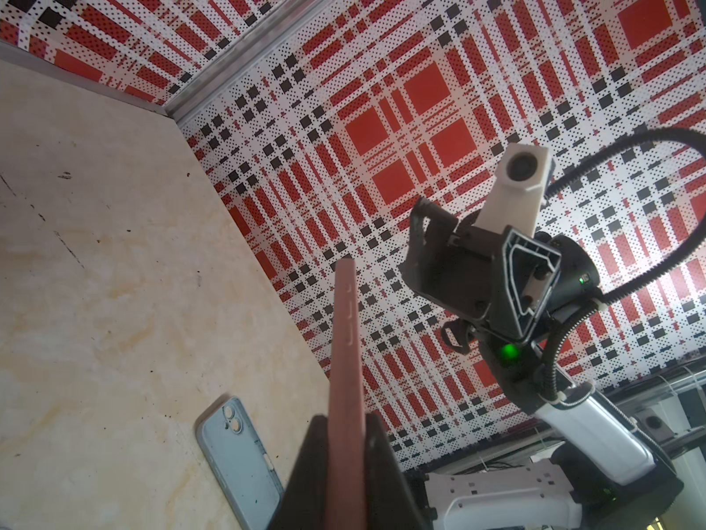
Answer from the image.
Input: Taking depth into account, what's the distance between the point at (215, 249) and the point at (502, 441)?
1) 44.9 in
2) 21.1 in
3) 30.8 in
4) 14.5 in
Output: 3) 30.8 in
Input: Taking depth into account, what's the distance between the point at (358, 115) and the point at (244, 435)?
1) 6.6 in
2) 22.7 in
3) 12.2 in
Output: 2) 22.7 in
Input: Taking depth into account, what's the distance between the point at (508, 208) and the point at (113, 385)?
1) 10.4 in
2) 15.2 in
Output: 2) 15.2 in
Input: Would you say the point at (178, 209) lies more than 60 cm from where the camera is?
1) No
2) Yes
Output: 1) No
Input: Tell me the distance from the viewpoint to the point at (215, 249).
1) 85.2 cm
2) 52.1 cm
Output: 2) 52.1 cm
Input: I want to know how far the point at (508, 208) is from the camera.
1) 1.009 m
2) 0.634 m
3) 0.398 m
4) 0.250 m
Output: 4) 0.250 m
